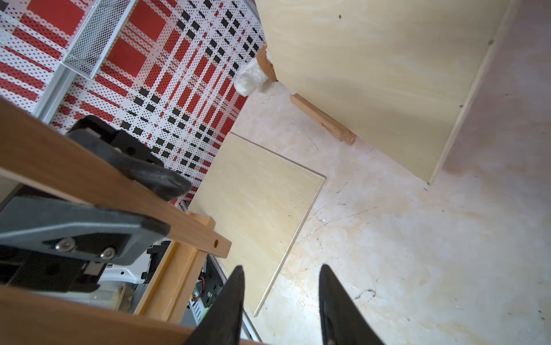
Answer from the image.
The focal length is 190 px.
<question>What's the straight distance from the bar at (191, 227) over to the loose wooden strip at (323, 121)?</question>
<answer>30.9 cm</answer>
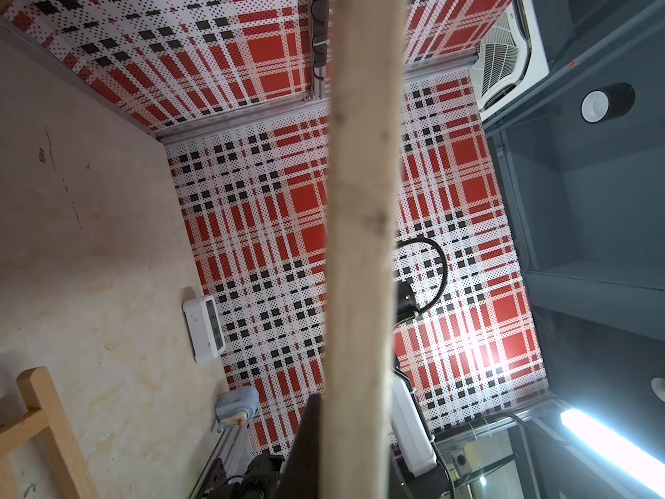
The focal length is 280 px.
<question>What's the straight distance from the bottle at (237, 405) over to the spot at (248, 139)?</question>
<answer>66.6 cm</answer>
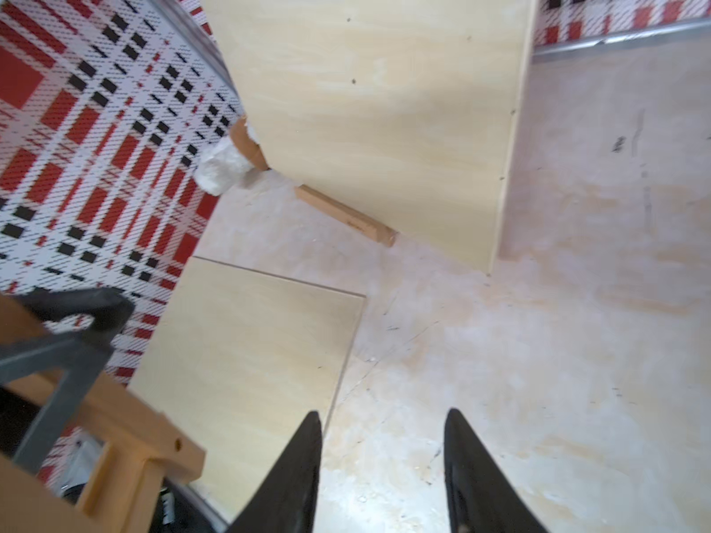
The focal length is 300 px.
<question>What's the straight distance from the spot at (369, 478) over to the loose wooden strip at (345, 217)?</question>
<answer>30.4 cm</answer>
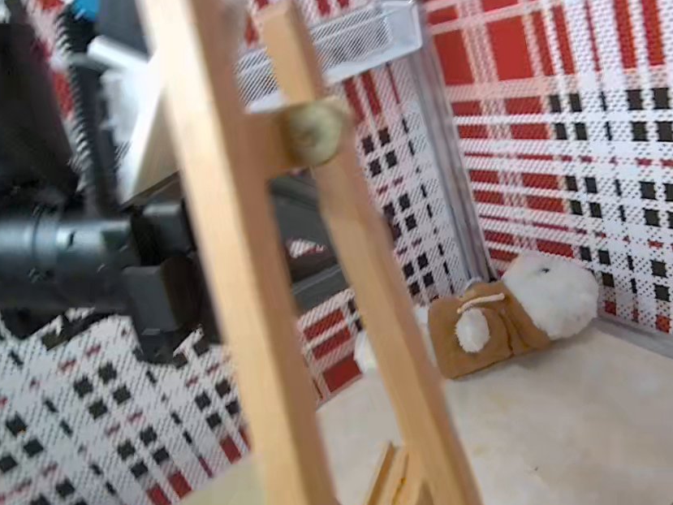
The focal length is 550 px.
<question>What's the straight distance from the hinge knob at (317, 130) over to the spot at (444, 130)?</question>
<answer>70.8 cm</answer>
